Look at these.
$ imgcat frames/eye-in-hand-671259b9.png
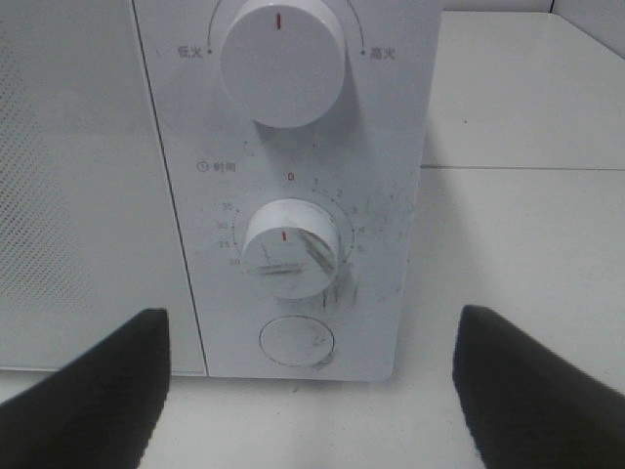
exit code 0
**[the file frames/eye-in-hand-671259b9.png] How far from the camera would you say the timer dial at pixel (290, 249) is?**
178mm

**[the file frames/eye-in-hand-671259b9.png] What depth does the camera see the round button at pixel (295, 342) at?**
232mm

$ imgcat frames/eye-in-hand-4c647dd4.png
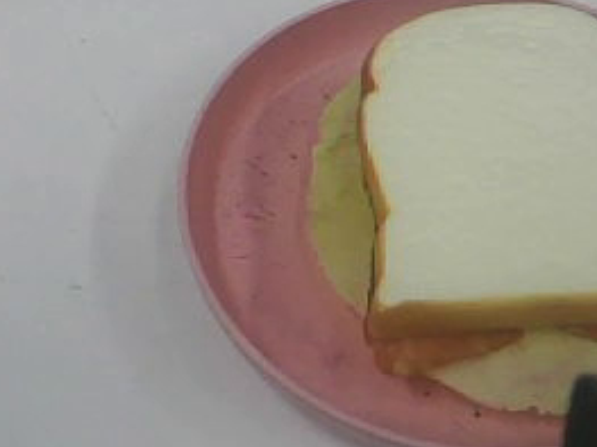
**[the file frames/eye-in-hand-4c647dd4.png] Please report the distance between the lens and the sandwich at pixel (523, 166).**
384mm

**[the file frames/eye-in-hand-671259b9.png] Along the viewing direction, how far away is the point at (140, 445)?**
102mm

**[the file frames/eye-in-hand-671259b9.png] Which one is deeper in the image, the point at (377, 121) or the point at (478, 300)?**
the point at (478, 300)

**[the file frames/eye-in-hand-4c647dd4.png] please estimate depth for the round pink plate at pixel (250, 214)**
429mm

